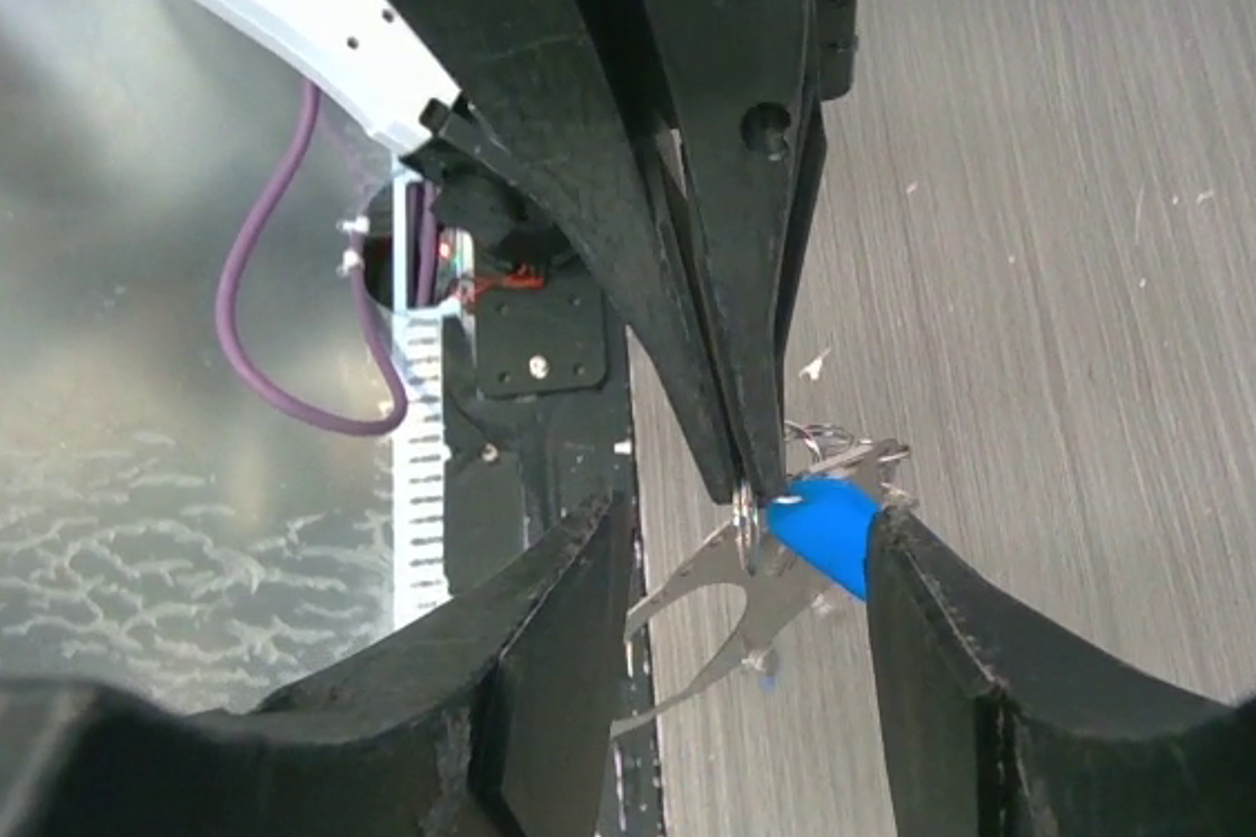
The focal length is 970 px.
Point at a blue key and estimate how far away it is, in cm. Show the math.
Pixel: (825, 524)
Edge pixels: (810, 562), (860, 491)
Size in the image = √((860 - 810)² + (562 - 491)²) = 87 px
True size ≈ 1.8 cm
Depth = focal length · true size / size in the image = 970 · 1.8 / 87 = 20.1 cm
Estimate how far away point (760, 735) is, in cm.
47.3
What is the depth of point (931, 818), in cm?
9.1
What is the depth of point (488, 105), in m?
0.13
